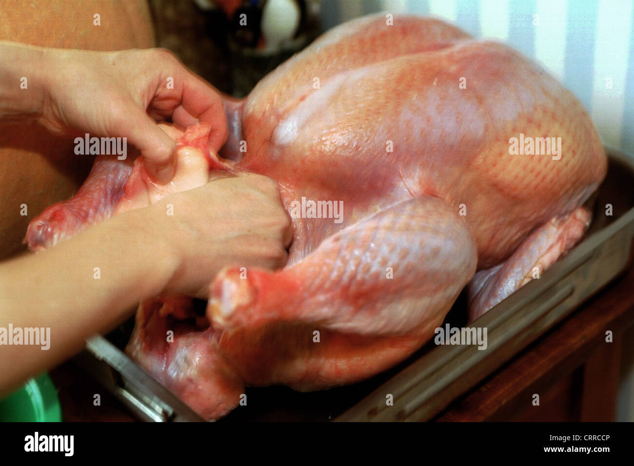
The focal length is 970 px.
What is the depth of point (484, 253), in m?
0.781
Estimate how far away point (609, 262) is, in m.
0.757
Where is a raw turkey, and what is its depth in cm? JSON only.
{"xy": [390, 193], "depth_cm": 72.6}
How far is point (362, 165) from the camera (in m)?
0.717
